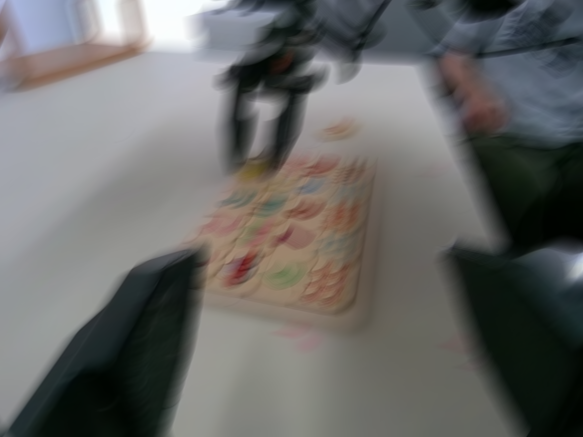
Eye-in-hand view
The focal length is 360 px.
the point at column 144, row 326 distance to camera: 6.2 cm
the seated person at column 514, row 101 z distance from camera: 88.5 cm
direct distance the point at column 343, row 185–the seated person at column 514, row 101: 81.5 cm
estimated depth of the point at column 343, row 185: 30.9 cm
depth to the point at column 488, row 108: 86.3 cm
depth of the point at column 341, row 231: 25.5 cm
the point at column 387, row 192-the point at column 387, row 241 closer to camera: The point at column 387, row 241
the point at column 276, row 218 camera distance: 26.7 cm
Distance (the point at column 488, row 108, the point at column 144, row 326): 98.9 cm
